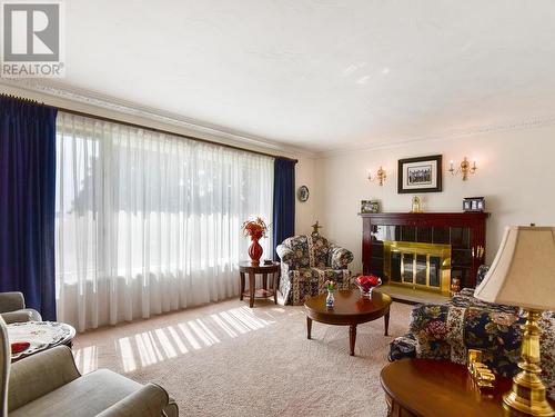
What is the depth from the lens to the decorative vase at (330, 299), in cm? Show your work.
Opposite edges: (330, 290), (330, 309)
Actual size across the view ≈ 19.0 cm
Size in the image = 309 - 290 = 19 px
Focal length ≈ 300 px
Depth = focal length * actual size / size in the image = 300 * 19.0 / 19 = 300.0 cm
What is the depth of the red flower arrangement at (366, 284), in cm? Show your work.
Opposite edges: (355, 282), (381, 282)
Actual size across the view ≈ 29.1 cm
Size in the image = 381 - 355 = 26 px
Depth = focal length * actual size / size in the image = 300 * 29.1 / 26 = 335.8 cm
